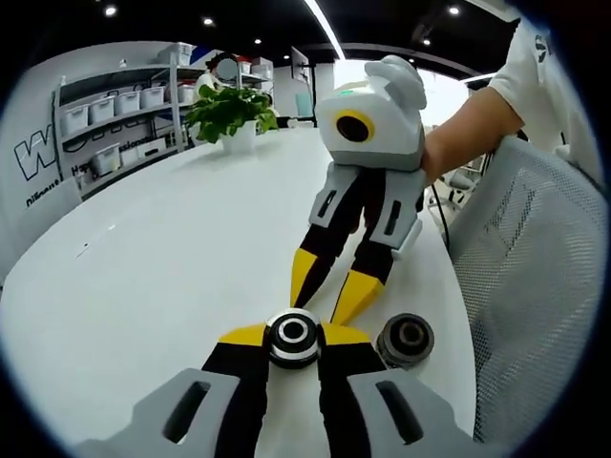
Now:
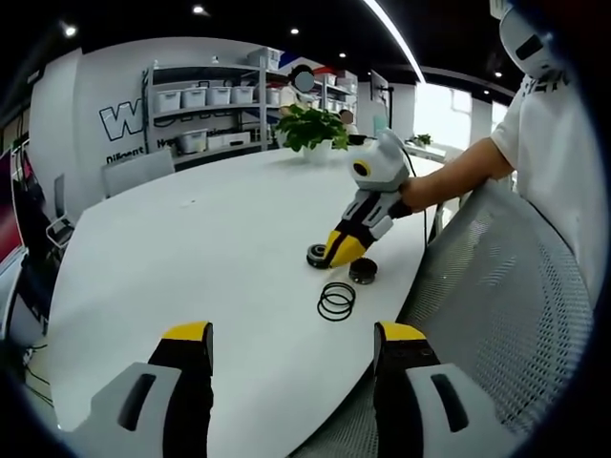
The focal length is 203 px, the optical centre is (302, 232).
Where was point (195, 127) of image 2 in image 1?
[107, 144]
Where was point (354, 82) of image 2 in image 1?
[270, 68]
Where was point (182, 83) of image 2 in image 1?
[91, 97]
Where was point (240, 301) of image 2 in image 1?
out of view
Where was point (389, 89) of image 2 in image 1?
[311, 65]
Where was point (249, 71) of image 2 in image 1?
[159, 70]
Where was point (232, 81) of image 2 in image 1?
[142, 85]
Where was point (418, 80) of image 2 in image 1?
[337, 57]
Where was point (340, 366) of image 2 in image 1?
out of view
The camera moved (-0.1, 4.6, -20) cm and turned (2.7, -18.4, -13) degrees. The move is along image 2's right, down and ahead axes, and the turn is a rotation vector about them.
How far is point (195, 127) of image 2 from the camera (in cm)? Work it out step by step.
Match in image 1: (107, 144)
Lens distortion: too large to triangulate
Estimated depth ~ 219.2 cm
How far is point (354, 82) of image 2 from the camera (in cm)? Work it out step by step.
Match in image 1: (270, 68)
Lens distortion: too large to triangulate
Estimated depth ~ 371.7 cm
